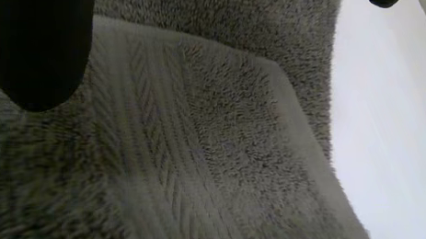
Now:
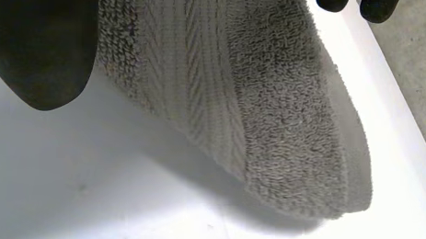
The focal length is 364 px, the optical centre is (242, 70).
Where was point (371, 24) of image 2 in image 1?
out of view
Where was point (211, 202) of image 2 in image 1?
out of view
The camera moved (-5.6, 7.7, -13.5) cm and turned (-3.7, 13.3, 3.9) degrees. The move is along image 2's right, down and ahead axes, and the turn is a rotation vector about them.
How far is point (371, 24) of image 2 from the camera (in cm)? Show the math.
In image 1: out of view, so can't triangulate
Depth by eye: about 68.9 cm
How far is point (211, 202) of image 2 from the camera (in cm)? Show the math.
In image 1: out of view, so can't triangulate
Depth by eye: about 16.5 cm
